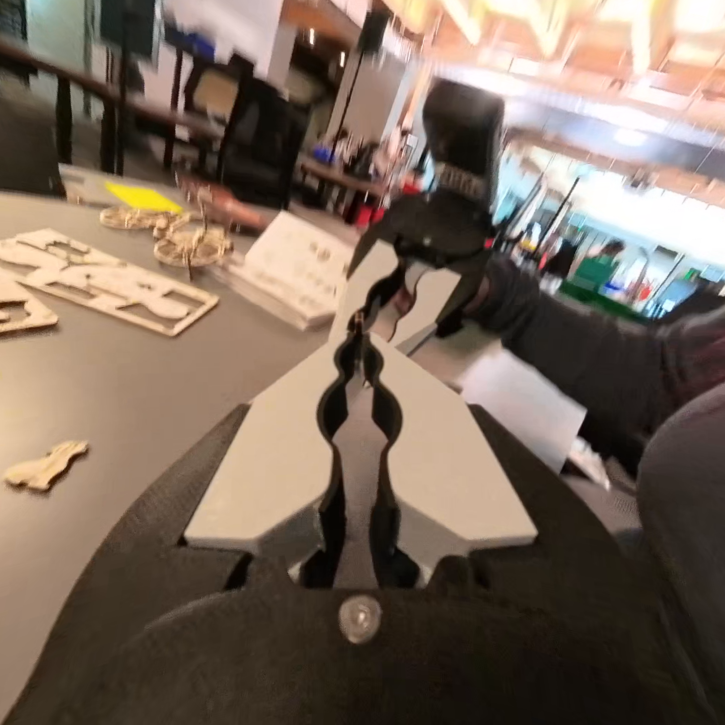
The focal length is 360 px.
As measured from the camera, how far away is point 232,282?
0.41 meters

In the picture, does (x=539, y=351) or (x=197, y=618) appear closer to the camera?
(x=197, y=618)

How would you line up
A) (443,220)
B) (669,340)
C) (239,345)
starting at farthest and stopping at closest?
(669,340), (239,345), (443,220)

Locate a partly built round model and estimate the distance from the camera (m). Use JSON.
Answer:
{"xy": [192, 245], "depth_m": 0.398}

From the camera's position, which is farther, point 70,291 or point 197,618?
point 70,291

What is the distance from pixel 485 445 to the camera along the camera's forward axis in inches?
3.27

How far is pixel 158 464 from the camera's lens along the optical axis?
0.614 ft

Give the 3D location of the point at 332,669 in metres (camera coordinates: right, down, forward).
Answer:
(-0.004, 0.039, 0.044)

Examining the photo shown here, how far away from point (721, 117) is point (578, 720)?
6432 mm

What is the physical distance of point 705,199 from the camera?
470.1cm

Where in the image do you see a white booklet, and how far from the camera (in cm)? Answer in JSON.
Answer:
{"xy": [297, 277], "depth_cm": 48.1}

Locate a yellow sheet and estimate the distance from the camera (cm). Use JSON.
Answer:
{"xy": [143, 196], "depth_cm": 57.1}

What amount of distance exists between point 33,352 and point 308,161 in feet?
10.20

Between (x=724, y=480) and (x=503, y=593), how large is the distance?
205mm

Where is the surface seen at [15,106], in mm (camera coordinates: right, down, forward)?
(-3730, -2760, 3987)

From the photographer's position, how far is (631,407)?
1.115 ft

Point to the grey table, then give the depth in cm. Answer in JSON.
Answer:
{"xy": [129, 389], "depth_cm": 22.4}

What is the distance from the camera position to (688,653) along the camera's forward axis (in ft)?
0.56

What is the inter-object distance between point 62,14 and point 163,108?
178.55 inches

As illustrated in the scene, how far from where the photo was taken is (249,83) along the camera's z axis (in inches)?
72.70

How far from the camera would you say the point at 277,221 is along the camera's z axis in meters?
0.51
